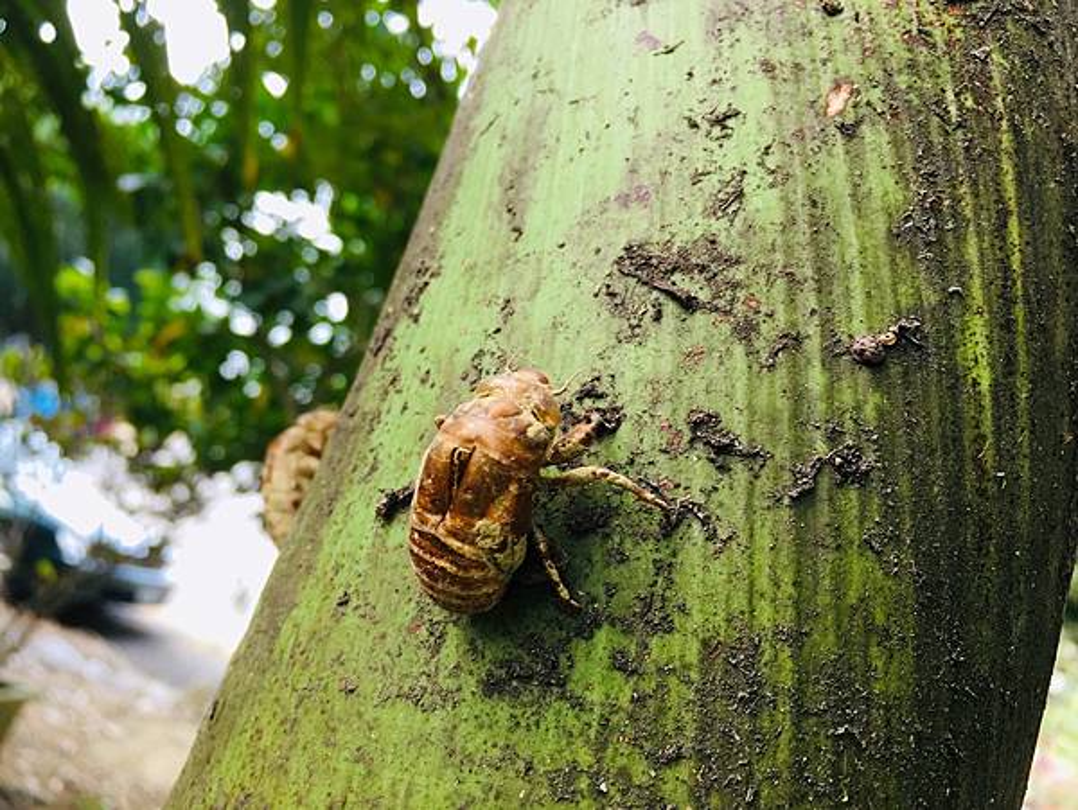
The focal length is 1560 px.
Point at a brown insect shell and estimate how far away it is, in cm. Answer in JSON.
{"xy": [489, 467], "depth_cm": 17.0}
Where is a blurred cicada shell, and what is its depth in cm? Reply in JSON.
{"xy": [293, 469], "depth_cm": 26.7}
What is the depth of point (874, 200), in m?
0.171
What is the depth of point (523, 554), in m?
0.165
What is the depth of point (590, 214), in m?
0.180
